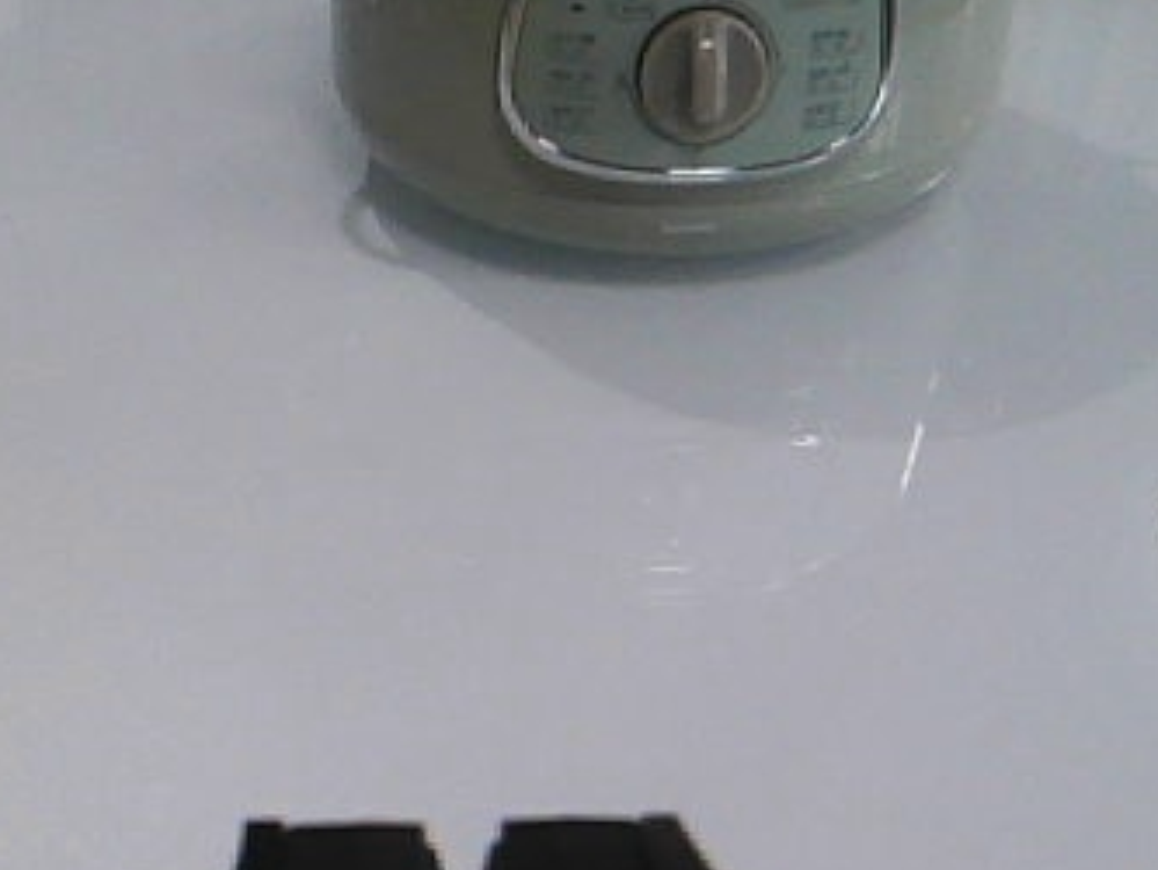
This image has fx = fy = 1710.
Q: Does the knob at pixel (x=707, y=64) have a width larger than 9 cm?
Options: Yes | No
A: No
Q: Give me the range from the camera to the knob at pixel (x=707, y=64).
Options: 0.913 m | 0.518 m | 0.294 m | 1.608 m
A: 0.518 m
